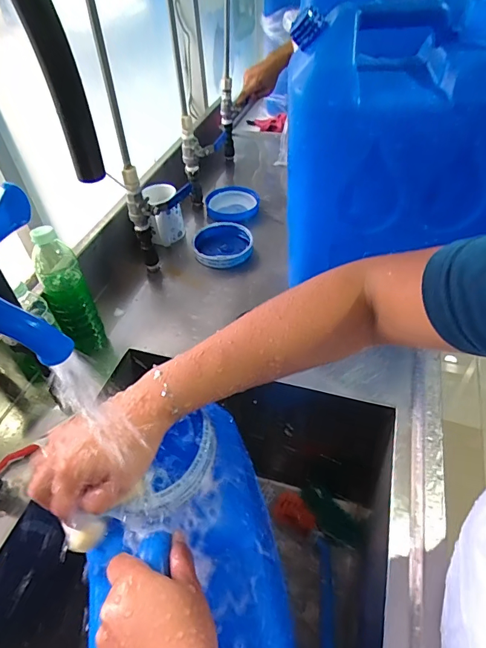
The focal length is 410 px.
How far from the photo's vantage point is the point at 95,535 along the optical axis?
358 millimetres

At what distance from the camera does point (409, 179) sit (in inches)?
20.44

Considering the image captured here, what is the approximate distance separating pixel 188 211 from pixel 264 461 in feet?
1.91

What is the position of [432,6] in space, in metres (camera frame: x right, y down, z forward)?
(0.219, -0.367, 0.473)

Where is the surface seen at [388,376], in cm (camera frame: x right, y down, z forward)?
(22.0, 8.0, 61.7)

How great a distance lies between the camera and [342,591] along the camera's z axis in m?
0.72

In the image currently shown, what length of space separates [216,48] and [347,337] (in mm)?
1158

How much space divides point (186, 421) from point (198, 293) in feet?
1.49

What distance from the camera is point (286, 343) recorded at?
0.34m

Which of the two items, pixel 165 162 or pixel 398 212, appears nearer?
pixel 398 212

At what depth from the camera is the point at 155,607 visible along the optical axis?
27.8 cm

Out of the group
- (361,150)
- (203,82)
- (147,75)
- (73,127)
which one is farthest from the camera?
(203,82)

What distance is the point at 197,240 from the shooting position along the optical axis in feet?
2.76

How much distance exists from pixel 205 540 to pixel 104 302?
2.031ft

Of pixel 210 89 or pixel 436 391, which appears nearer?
pixel 436 391

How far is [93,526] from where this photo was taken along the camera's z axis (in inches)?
14.01

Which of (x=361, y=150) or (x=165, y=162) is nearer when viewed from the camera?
(x=361, y=150)

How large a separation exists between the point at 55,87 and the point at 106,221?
0.54m

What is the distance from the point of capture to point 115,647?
0.880ft

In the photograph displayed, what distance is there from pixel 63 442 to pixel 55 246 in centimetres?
34.5

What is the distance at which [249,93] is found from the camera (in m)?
1.07

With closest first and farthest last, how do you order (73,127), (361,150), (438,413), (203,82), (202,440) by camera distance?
(73,127), (202,440), (361,150), (438,413), (203,82)

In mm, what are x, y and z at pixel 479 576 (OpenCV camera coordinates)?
(148, 158, 257)
